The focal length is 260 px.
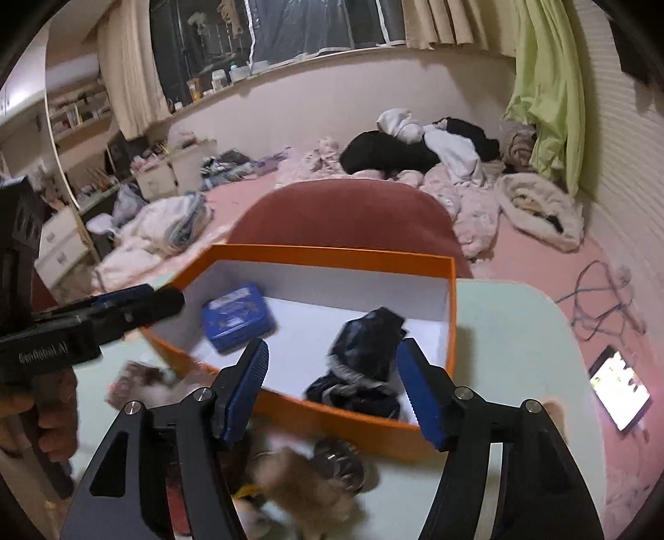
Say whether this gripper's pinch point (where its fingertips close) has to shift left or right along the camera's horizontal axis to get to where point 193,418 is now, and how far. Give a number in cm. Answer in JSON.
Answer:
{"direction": "left", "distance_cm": 4.0}

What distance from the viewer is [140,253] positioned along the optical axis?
0.759 m

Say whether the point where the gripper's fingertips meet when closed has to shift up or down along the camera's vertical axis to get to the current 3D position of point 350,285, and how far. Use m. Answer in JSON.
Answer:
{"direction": "up", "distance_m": 0.031}

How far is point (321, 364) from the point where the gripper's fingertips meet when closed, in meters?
0.073

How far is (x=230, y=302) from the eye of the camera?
243 mm

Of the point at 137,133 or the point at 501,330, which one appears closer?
the point at 501,330

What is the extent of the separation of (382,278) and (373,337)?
0.061 meters

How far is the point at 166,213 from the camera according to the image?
0.783m

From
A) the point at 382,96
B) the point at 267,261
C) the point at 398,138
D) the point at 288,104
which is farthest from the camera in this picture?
the point at 288,104

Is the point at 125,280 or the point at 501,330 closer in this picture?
the point at 501,330

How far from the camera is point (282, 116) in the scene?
118.7cm

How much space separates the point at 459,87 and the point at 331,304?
124.5cm

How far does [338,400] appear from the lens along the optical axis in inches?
5.19

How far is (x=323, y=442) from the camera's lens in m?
0.121

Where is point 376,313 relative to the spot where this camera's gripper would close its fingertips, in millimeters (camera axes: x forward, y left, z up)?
(38, -29, 13)

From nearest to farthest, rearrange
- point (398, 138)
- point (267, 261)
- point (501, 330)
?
point (501, 330)
point (267, 261)
point (398, 138)

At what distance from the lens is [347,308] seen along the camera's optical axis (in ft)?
0.761

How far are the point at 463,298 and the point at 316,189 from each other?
9.18 inches

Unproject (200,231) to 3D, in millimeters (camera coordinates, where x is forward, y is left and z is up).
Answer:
(871, 493, 180)

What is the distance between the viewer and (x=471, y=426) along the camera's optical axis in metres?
0.055

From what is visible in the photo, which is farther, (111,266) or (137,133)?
(137,133)

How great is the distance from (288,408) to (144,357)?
0.722 feet

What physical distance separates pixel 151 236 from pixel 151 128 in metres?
1.346

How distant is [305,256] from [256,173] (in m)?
1.278

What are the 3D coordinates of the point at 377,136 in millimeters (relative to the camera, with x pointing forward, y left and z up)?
(870, -181, 549)

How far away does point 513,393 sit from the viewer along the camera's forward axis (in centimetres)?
13.7

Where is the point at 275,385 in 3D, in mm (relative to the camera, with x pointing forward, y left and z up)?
(185, 43, -84)
